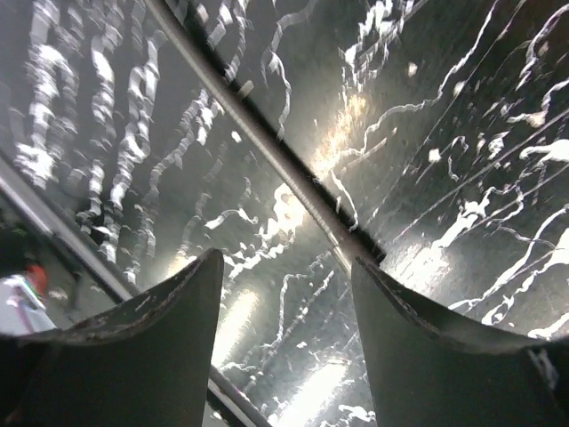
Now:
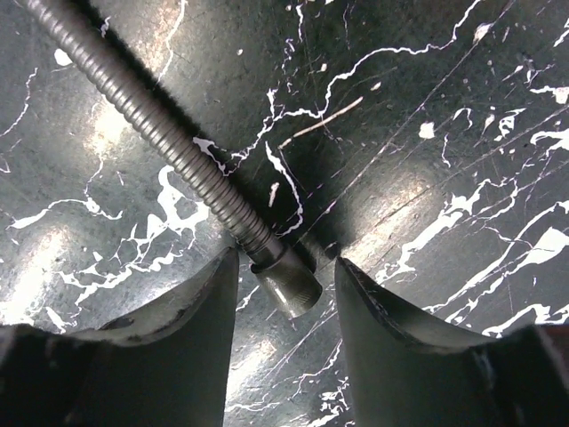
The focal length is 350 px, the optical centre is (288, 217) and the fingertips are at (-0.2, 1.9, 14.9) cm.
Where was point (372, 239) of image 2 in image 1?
[409, 237]
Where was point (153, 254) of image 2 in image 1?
[271, 245]
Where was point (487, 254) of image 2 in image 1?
[510, 253]
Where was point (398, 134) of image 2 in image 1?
[414, 159]
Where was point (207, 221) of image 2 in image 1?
[302, 224]
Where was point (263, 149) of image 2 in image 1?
[330, 174]
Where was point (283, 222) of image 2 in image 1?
[345, 223]
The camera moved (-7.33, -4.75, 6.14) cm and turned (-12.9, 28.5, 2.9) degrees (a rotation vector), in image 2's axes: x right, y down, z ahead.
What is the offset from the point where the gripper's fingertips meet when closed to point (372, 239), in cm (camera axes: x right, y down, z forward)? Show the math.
In image 1: (409, 237)
Lens distortion: small
With the camera's turn undone = (409, 237) rotated by (12.9, -28.5, -2.9) degrees = (228, 155)
Shift in x = 228 - 372 = -144 px
Pixels from centre = 228 - 288 = -60 px
Depth = (focal length · move right - pixels from centre · move ahead) / shift = (350 · (-7.33) - (-60) · 6.14) / (-144) = (-2565.5 - (-368.4)) / (-144) = -2197.1 / (-144) = 15.3 cm
Right of the camera = (x - centre x) · depth / focal length = (372 - 288) · 15.3 / 350 = 3.7 cm
Down from the camera = (y - centre y) · depth / focal length = (239 - 217) · 15.3 / 350 = 1.0 cm
Offset = (right, down, depth) - fingertips = (3.7, 1.0, 15.3) - (-0.2, 1.9, 14.9) = (3.9, -0.9, 0.4) cm
Is that point where the fingertips would close? maybe
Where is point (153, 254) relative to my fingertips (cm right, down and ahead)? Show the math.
In image 1: (271, 245)
Lens distortion: small
With the camera's turn undone = (271, 245) rotated by (12.9, -28.5, -2.9) degrees = (73, 168)
Shift in y = 168 - 254 = -86 px
Pixels from centre = 168 - 217 = -49 px
Depth = (focal length · move down - pixels from centre · move ahead) / shift = (350 · (-4.75) - (-49) · 6.14) / (-86) = (-1662.5 - (-300.86)) / (-86) = -1361.64 / (-86) = 15.8 cm
Right of the camera = (x - centre x) · depth / focal length = (153 - 288) · 15.8 / 350 = -6.1 cm
Down from the camera = (y - centre y) · depth / focal length = (254 - 217) · 15.8 / 350 = 1.7 cm
Offset = (right, down, depth) - fingertips = (-6.1, 1.7, 15.8) - (-0.2, 1.9, 14.9) = (-5.9, -0.2, 0.9) cm
Is that point where the fingertips would close? no
